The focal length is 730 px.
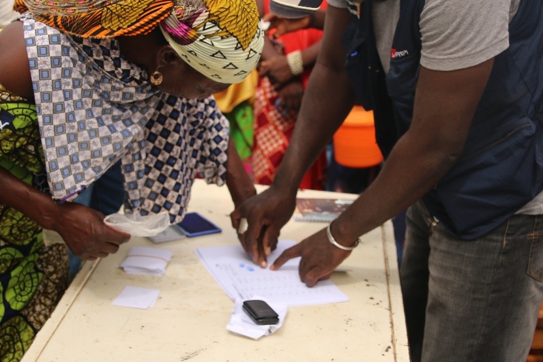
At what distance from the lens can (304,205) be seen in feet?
7.79

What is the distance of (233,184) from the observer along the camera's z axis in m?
2.12

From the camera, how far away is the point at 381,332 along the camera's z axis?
1.68 m

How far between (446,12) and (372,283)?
78 cm

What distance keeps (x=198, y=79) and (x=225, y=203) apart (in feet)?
2.56

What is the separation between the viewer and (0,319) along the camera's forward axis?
1.80 metres

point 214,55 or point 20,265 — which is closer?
point 214,55

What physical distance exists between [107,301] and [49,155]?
391 millimetres

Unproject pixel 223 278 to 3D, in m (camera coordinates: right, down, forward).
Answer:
(-0.13, 0.25, 1.88)

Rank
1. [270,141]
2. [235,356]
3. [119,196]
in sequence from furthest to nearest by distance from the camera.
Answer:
[270,141] > [119,196] > [235,356]

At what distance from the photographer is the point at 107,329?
1620 millimetres

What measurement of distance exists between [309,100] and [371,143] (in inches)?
49.6

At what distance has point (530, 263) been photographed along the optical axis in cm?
172

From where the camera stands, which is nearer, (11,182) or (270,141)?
(11,182)

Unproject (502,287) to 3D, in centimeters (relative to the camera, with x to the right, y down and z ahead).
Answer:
(55, 25, 172)

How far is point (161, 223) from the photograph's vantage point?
1.83 m

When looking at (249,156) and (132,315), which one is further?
(249,156)

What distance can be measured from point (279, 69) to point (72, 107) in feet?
6.43

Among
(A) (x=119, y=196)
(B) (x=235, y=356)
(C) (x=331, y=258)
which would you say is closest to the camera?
(B) (x=235, y=356)

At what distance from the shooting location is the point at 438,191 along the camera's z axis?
5.57 ft

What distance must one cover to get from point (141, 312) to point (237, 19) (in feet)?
2.33

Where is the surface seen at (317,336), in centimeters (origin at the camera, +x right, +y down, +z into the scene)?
(10, 35, 165)

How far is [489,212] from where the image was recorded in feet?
5.42
